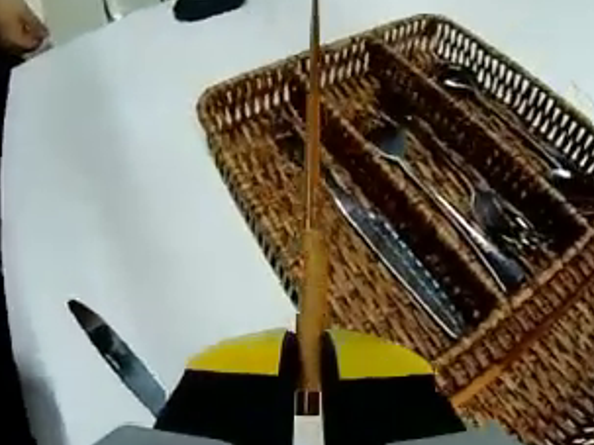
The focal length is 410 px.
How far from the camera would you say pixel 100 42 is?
47.2cm

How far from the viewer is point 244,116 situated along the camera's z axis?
345 mm

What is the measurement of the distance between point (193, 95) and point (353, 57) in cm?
16.2

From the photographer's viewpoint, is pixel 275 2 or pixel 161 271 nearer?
pixel 161 271

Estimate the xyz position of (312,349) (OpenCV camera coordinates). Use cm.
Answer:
(0.4, 3.7, 11.7)

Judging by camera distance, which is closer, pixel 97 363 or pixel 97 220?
pixel 97 363

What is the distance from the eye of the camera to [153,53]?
0.440m

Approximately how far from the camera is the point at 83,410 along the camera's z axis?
225 mm

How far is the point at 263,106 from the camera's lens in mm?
347

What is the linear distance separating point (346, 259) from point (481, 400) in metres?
0.127

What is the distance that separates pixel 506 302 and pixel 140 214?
26.3cm

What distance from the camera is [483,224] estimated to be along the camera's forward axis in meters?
0.271

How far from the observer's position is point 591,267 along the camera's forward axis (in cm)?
24.1

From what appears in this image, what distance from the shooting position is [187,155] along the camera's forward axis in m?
0.342

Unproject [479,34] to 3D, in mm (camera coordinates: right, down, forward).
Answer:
(217, -215, 416)

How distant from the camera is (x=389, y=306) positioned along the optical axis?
25.0 cm

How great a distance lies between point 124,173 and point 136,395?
190mm

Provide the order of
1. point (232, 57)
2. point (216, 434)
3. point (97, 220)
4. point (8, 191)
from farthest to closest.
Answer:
point (232, 57), point (8, 191), point (97, 220), point (216, 434)

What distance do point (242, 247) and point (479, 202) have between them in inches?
6.81

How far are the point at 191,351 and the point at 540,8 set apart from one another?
591mm

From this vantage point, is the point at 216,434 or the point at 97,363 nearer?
the point at 216,434

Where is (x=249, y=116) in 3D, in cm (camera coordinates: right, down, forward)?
(-4.1, -9.1, 34.8)

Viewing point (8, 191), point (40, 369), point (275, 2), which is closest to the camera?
point (40, 369)
